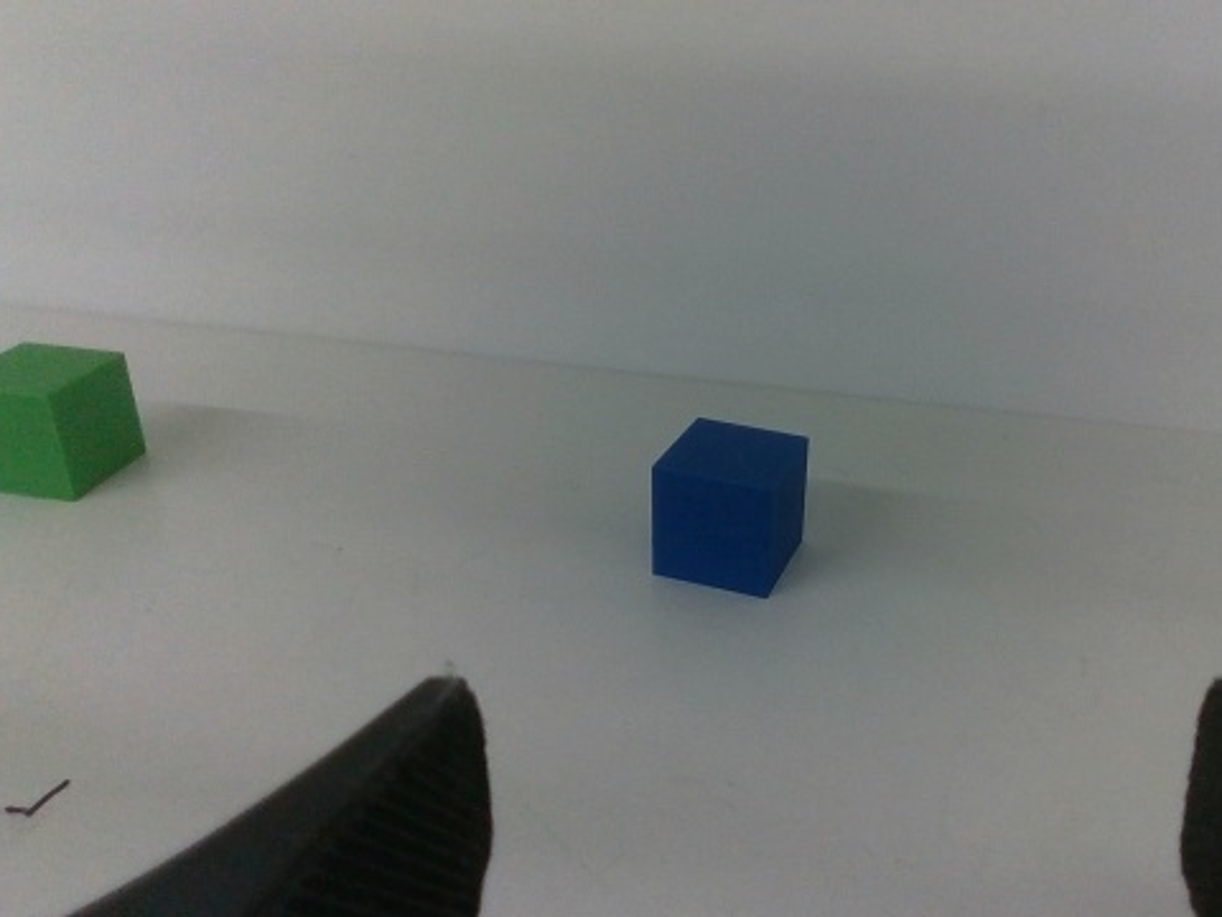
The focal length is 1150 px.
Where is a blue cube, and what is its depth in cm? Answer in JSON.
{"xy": [726, 505], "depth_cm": 44.7}
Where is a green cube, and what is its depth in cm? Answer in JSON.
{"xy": [52, 419], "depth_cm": 49.1}
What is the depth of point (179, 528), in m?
0.494
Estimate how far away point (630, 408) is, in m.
0.619
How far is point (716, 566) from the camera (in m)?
0.463
